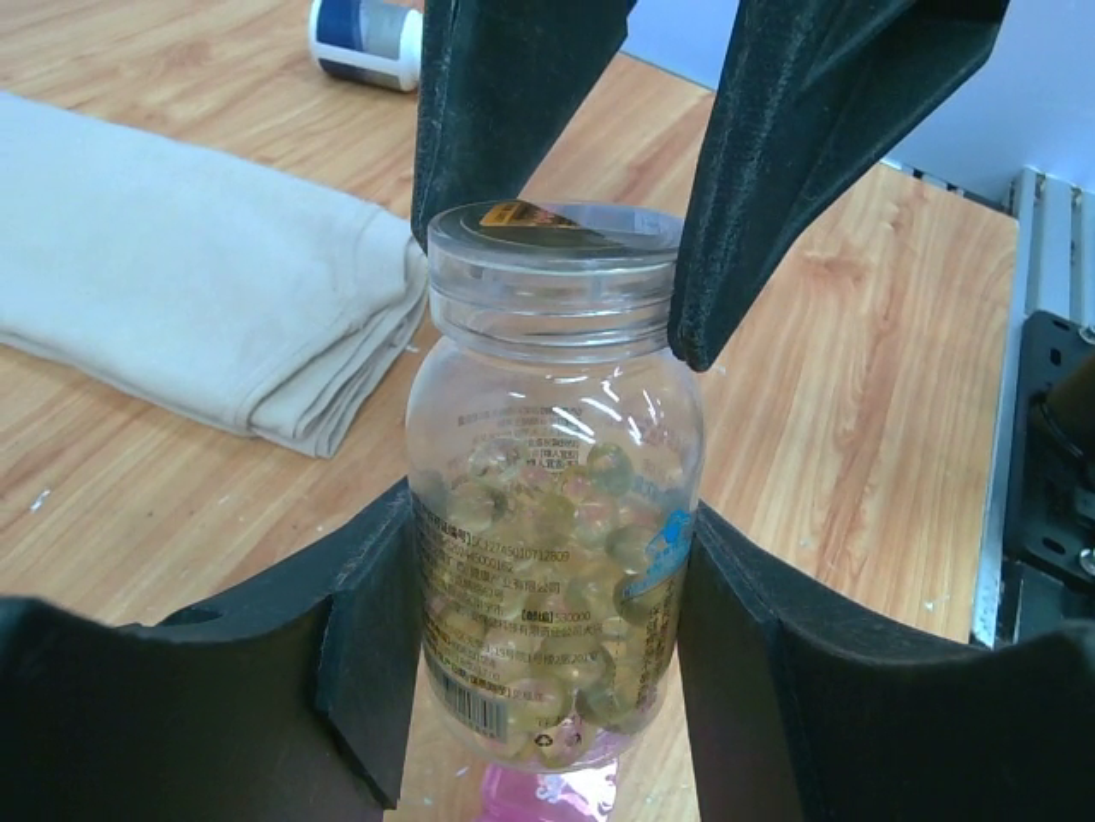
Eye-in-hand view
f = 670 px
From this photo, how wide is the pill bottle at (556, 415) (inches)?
1.8 in
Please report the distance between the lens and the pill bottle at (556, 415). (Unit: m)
0.095 m
